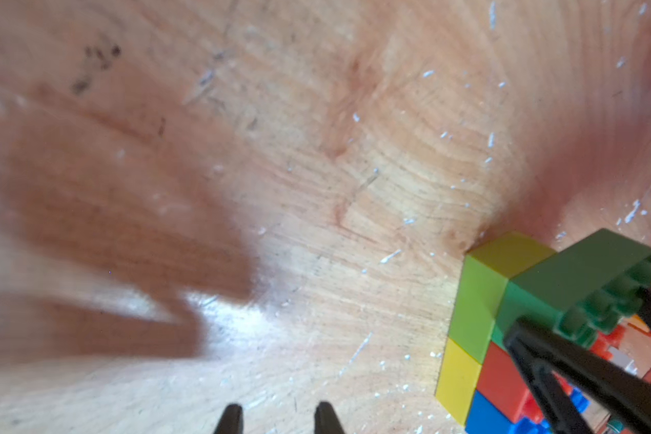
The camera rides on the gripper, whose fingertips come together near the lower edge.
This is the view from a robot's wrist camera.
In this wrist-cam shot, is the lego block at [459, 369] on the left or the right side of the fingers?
Right.
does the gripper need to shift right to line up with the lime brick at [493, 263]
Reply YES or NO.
YES.
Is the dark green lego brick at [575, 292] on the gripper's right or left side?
Right.
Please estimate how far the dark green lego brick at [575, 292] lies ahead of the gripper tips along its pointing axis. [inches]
1.8 in.
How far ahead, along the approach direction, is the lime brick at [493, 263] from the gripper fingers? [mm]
60 mm.
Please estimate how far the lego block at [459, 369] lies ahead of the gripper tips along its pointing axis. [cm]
6.2 cm.
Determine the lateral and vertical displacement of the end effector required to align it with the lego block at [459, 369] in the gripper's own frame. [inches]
3.6 in to the right / 2.0 in down.
